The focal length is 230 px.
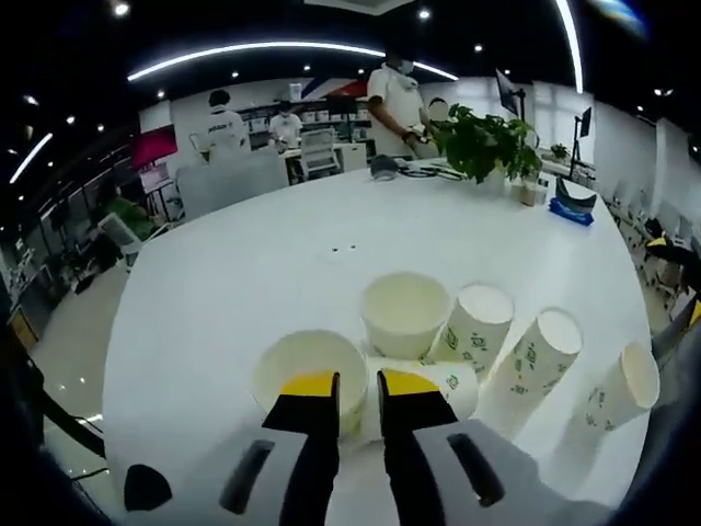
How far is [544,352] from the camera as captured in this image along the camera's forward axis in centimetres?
12.0

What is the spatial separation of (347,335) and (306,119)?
5.424 metres

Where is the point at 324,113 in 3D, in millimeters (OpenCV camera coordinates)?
(-725, -3475, 4573)

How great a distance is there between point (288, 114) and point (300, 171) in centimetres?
146.9

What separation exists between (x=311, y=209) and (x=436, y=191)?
41.4cm

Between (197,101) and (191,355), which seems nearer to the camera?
(191,355)

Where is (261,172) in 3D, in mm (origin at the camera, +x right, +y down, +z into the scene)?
(-380, -361, 827)

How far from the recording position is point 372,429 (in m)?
0.114

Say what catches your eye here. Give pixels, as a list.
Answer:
- open cup [310,370]

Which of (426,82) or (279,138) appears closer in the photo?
(279,138)

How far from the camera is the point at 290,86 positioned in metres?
3.898

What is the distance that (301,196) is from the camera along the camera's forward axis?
75.4 centimetres

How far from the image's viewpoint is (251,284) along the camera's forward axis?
35.2 centimetres

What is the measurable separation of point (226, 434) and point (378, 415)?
159mm

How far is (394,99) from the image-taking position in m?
1.186

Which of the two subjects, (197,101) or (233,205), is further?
(197,101)

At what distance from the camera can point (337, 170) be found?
9.544 ft

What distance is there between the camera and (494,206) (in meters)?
0.583
